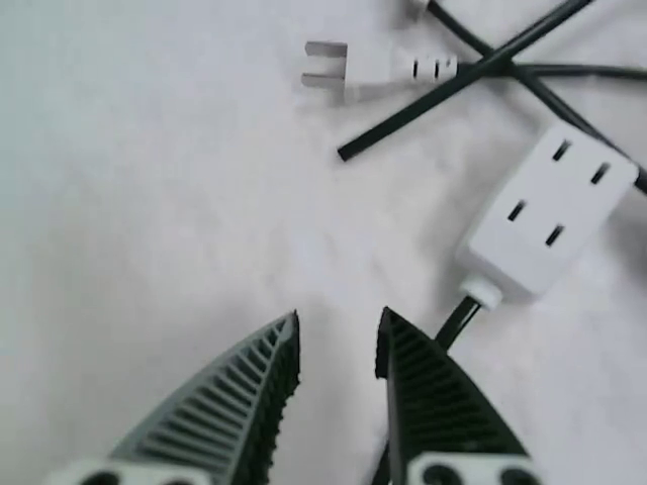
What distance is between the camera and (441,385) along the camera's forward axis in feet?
0.326

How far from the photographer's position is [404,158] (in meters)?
0.164

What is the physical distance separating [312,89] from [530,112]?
0.259ft

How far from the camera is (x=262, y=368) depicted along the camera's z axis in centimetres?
10.7

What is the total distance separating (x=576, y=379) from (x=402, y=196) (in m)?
0.079

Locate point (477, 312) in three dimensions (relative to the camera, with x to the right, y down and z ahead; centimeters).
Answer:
(5.0, 2.3, 14.7)

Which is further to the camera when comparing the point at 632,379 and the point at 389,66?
the point at 389,66

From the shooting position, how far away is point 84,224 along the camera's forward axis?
0.176 metres

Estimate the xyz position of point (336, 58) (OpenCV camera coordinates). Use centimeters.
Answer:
(0.5, -7.0, 17.6)

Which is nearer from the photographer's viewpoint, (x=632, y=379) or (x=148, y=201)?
(x=632, y=379)

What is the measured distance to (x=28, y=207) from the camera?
0.181 m

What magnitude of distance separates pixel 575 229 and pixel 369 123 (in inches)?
3.09

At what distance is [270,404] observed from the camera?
9.8cm

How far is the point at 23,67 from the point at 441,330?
20.3 centimetres

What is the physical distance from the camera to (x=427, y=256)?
15.5 centimetres

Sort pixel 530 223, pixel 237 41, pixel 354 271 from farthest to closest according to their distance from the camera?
pixel 237 41
pixel 354 271
pixel 530 223

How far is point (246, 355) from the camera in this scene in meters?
0.109

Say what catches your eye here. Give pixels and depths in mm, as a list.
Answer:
- socket [546,213]: 129 mm
- white plug [353,66]: 161 mm
